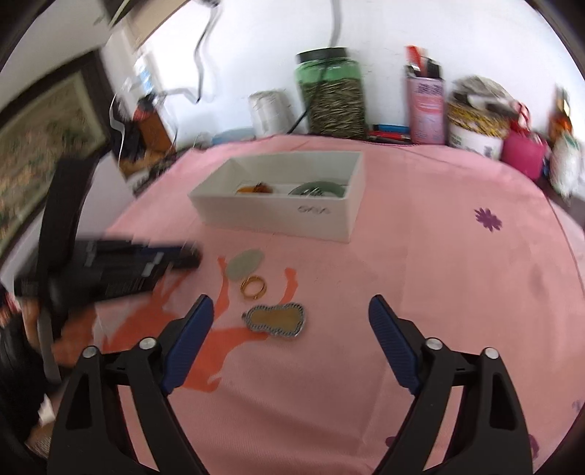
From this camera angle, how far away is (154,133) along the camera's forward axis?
1719mm

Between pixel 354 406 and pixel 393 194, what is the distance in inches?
8.20

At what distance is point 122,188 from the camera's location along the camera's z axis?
35.0 centimetres

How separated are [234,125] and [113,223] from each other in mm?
375

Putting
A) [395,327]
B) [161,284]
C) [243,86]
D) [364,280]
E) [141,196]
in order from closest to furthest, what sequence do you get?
[395,327] → [364,280] → [161,284] → [141,196] → [243,86]

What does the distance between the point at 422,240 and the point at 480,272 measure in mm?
61

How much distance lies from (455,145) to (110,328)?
0.521 m

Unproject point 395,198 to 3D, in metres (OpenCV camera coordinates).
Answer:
(0.112, -0.043, 0.221)

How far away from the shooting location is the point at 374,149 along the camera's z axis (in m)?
0.290

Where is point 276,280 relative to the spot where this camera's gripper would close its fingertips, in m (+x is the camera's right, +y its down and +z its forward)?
(-0.013, -0.003, 0.054)

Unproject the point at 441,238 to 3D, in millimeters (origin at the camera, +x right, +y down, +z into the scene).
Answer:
(134, -1, 168)

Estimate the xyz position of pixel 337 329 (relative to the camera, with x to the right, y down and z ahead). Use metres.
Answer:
(0.031, 0.060, 0.140)

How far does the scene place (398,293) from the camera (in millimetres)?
146

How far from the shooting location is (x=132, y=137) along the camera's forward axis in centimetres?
172.6

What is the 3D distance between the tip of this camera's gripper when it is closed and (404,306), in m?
0.079

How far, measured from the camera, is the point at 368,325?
5.35 inches

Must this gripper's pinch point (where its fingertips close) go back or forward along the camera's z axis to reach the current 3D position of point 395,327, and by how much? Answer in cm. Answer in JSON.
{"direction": "back", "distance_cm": 4.9}

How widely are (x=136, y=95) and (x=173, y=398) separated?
2892 mm

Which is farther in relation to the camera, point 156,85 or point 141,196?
point 156,85

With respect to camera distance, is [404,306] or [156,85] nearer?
[404,306]

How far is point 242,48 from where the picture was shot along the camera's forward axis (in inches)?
13.56

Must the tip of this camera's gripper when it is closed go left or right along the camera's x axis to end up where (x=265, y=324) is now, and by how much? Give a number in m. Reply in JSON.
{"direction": "left", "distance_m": 0.019}

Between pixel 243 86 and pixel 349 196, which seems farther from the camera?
pixel 243 86

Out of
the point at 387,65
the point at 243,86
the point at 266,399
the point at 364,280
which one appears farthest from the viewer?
the point at 243,86

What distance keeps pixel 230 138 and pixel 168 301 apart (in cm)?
44.0

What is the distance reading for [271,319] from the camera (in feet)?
0.498

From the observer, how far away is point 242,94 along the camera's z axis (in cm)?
43.5
